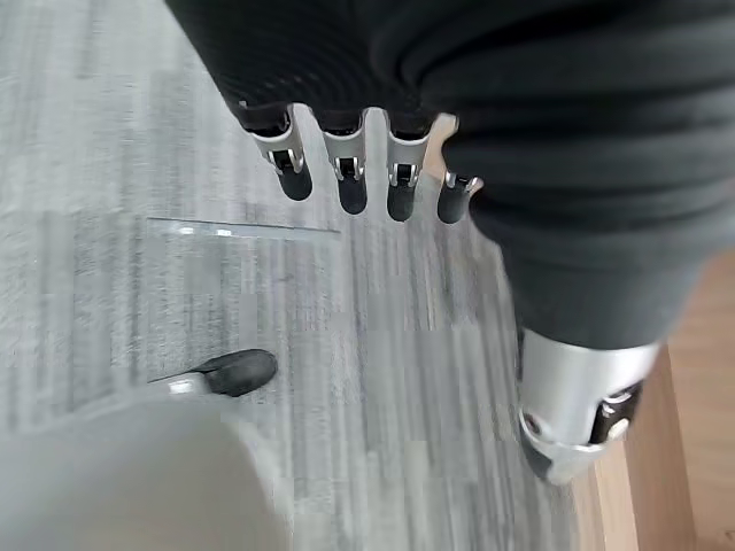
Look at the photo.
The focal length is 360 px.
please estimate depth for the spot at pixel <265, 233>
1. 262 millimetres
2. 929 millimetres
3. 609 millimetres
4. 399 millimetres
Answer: 3
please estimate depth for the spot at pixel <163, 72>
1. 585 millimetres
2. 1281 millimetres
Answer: 1
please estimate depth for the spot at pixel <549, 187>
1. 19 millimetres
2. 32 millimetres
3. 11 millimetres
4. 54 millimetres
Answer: 4
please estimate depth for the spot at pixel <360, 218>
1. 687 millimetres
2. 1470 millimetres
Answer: 1
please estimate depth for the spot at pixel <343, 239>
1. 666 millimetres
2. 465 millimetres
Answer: 1
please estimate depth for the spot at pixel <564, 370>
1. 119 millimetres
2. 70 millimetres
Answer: 2
